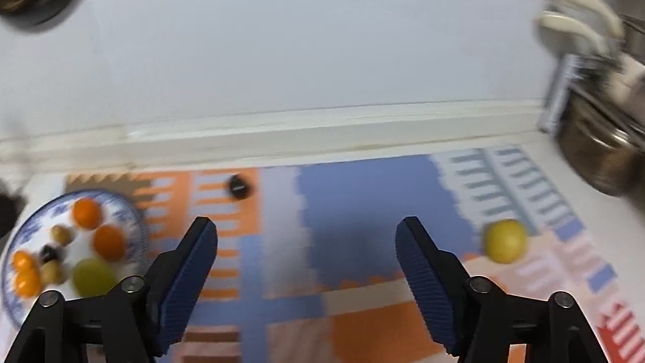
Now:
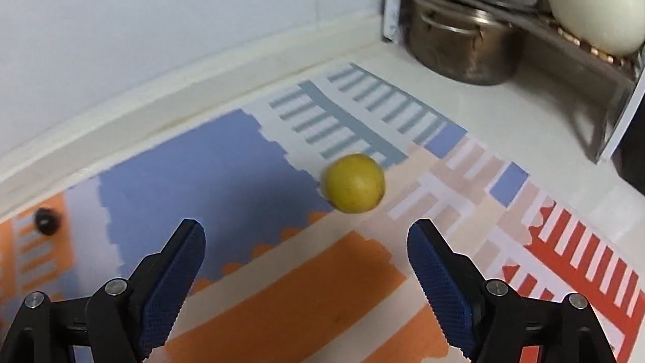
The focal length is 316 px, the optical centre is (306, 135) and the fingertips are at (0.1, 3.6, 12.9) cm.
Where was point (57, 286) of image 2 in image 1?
[237, 245]
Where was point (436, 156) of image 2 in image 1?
[559, 240]
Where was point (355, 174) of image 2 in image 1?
[510, 235]
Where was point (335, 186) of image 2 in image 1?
[493, 239]
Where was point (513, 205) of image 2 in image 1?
[598, 295]
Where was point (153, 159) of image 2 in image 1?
[349, 171]
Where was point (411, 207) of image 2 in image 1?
[533, 271]
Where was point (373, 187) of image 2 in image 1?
[517, 248]
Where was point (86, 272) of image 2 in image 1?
[270, 241]
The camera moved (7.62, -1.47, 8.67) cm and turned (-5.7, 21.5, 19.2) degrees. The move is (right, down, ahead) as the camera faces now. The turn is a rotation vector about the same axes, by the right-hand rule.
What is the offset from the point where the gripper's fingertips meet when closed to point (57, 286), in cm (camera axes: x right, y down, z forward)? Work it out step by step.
Match in image 1: (237, 245)
Lens distortion: too large to triangulate
Depth by eye ≈ 19.2 cm
Right of the camera ≈ -22.3 cm
Down from the camera ≈ 13.6 cm
Offset = (right, down, depth) - fingertips = (-22.3, 13.6, 19.2) - (0.1, 3.6, 12.9) = (-22.4, 10.0, 6.3) cm
Between the fingers? no
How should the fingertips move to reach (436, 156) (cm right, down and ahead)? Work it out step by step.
Match in image 1: (559, 240)
Lens distortion: too large to triangulate
Depth by eye ≈ 30.4 cm
Right of the camera ≈ 13.4 cm
Down from the camera ≈ 2.2 cm
Offset = (right, down, depth) - fingertips = (13.4, 2.2, 30.4) - (0.1, 3.6, 12.9) = (13.3, -1.4, 17.5) cm
Between the fingers? no
